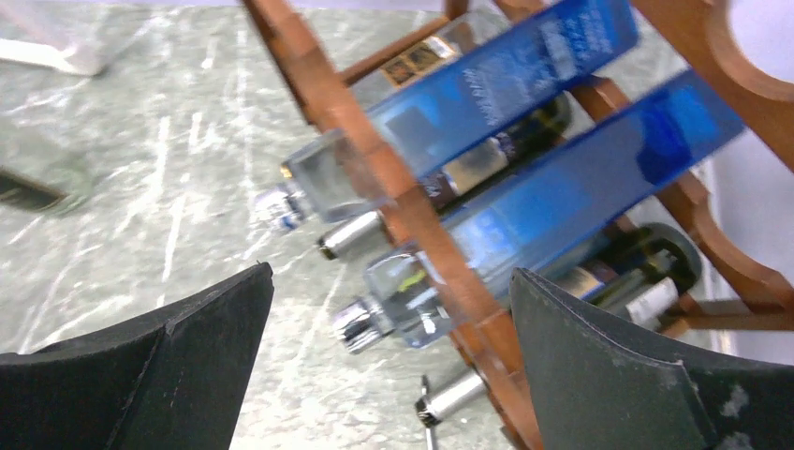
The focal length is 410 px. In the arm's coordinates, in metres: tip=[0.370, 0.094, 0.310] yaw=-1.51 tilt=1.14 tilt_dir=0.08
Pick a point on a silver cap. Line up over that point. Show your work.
Silver cap: pixel (357, 333)
Going straight down, the gripper lands at: (405, 299)
Offset right in the image ≈ -0.030 m
Offset up in the image ≈ -0.020 m
Image right, in the arm's axes = (cos(yaw), sin(yaw)) = (cos(-1.51), sin(-1.51)) = (0.061, -0.998)
Image up, in the arm's axes = (-sin(yaw), cos(yaw)) = (0.998, 0.061)
Move = offset right * image right + offset up * image up = -0.030 * (0.061, -0.998) + (-0.020) * (0.998, 0.061) = (-0.022, 0.029) m
Target = tip + move = (0.370, 0.094) + (-0.022, 0.029) = (0.348, 0.123) m
Length of the move = sqrt((-0.022)^2 + 0.029^2) = 0.036 m
Lined up already (within 0.02 m)? 0.036 >= 0.02, so no
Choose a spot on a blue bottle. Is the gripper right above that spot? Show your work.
Blue bottle: pixel (442, 114)
Going straight down, the gripper lands at: (405, 299)
Offset right in the image ≈ 0.026 m
Offset up in the image ≈ 0.125 m
Image right, in the arm's axes = (cos(yaw), sin(yaw)) = (cos(-1.51), sin(-1.51)) = (0.061, -0.998)
Image up, in the arm's axes = (-sin(yaw), cos(yaw)) = (0.998, 0.061)
Move = offset right * image right + offset up * image up = 0.026 * (0.061, -0.998) + 0.125 * (0.998, 0.061) = (0.126, -0.018) m
Target = tip + move = (0.370, 0.094) + (0.126, -0.018) = (0.496, 0.076) m
Length of the move = sqrt(0.126^2 + (-0.018)^2) = 0.127 m
Lined up (within 0.02 m)? 0.127 >= 0.02, so no
